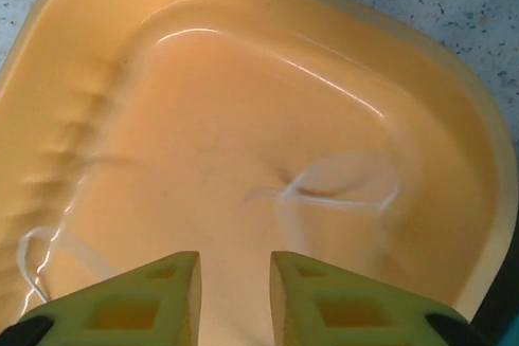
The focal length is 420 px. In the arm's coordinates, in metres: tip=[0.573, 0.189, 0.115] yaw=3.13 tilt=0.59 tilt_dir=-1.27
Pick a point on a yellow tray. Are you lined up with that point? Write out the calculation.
Yellow tray: pixel (129, 125)
Going straight down, the gripper lands at: (276, 217)
Error right in the picture: about -0.067 m
Error up in the picture: about 0.042 m
Picture right, in the arm's axes = (cos(yaw), sin(yaw)) = (cos(3.13), sin(3.13)) = (-1.000, 0.012)
Picture up, in the arm's axes = (-sin(yaw), cos(yaw)) = (-0.012, -1.000)
Move = error right * picture right + error up * picture up = -0.067 * (-1.000, 0.012) + 0.042 * (-0.012, -1.000) = (0.066, -0.043) m
Goal = tip + move = (0.573, 0.189) + (0.066, -0.043) = (0.639, 0.146) m
Length of the move = sqrt(0.066^2 + (-0.043)^2) = 0.079 m
Lined up (within 0.02 m)? 0.079 >= 0.02, so no
